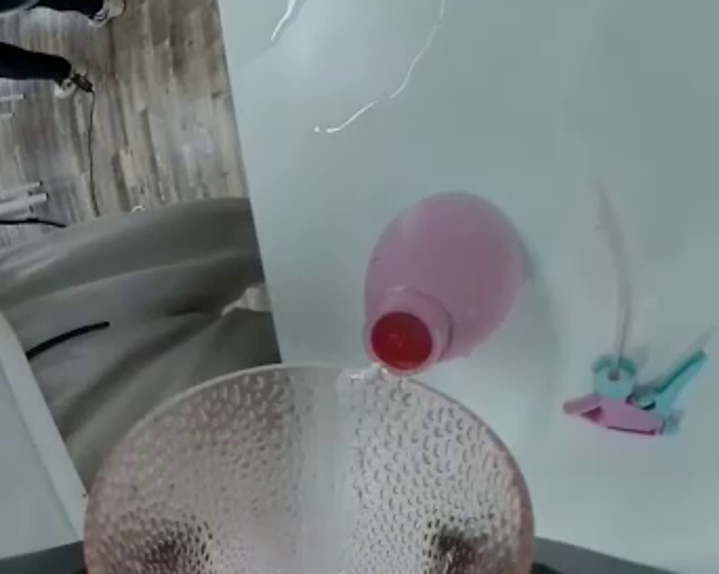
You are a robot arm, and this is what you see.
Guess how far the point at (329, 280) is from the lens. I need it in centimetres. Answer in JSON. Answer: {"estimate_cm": 28.4}
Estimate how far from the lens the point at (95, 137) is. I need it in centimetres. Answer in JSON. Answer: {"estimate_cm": 141.7}
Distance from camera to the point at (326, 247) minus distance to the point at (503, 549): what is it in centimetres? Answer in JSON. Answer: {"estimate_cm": 21.7}
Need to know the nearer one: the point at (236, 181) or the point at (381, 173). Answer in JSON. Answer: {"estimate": "point at (381, 173)"}
